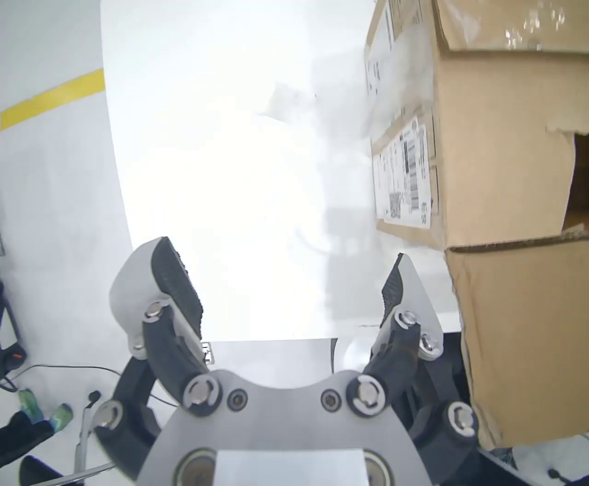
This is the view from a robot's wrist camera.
Question: Estimate, in the real 3D scene, the distance from pixel (412, 320) to pixel (311, 294).
Answer: 0.247 m

Question: Kindly provide the distance between pixel (70, 411) and pixel (435, 388).
Answer: 2.035 m

Question: Which is more close to camera, pixel (311, 294) or pixel (157, 322)?
Answer: pixel (157, 322)

Question: How far away does pixel (70, 411) sit from the point where this was shot?
Answer: 1.205 m

Question: Which one is farther, camera-wise: pixel (75, 155) or pixel (435, 388)?
Answer: pixel (75, 155)

Question: Need to know if pixel (136, 25) is further from the camera than pixel (412, 320). Yes or no?
Answer: yes

Question: how far between pixel (75, 155) and pixel (157, 322)
Answer: 1.371 m

